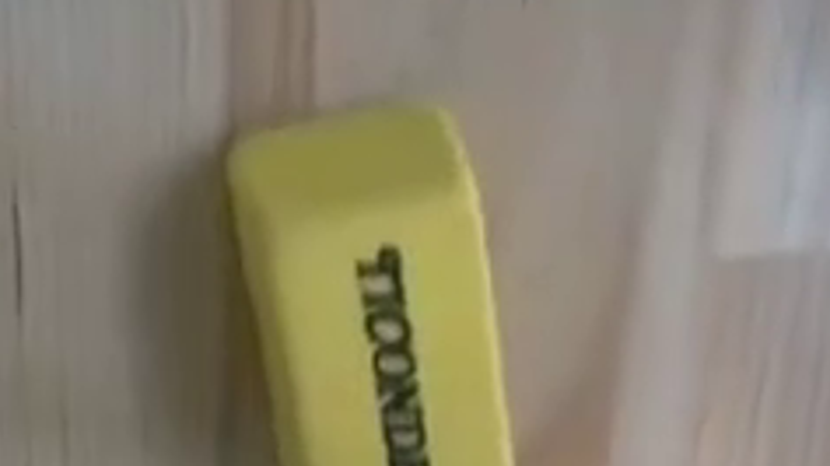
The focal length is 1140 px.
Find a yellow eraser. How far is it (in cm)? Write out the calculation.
Pixel: (351, 187)
Endpoints: (274, 425), (497, 382)
Apparent size = √((497 − 274)² + (425 − 382)²) = 227 px
Actual size ≈ 2.2 cm
Distance from the camera = focal length × actual size ÷ apparent size = 1140 × 2.2 ÷ 227 = 11.0 cm
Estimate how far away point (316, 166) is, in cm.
10.5
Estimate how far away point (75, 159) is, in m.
0.108
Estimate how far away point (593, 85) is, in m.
0.122
